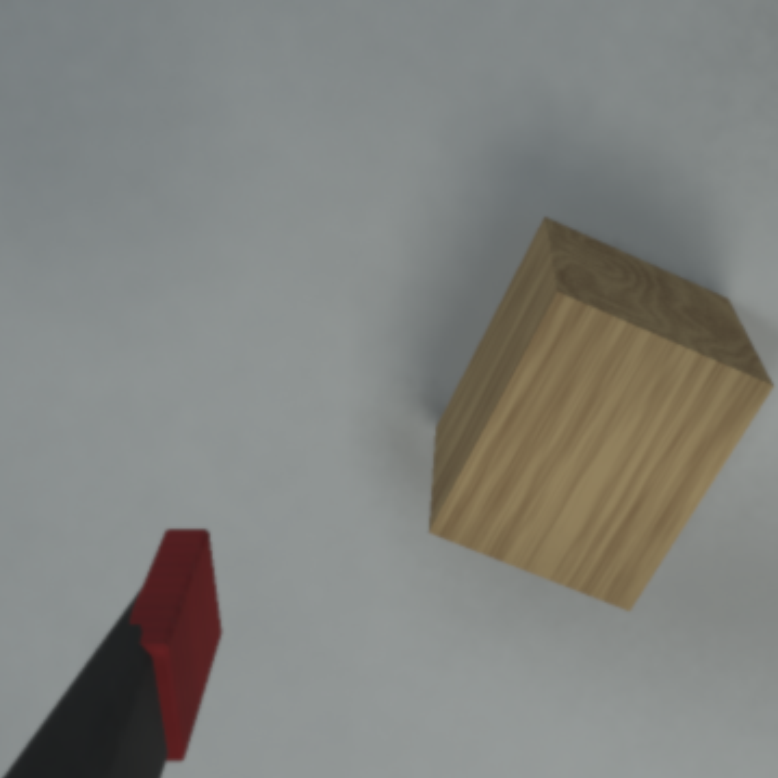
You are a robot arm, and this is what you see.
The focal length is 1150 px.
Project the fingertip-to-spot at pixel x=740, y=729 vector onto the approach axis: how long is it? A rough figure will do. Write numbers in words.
three inches

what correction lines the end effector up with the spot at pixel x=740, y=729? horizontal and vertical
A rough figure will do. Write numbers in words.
two inches right, four inches down

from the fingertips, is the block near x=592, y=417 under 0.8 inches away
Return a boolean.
false

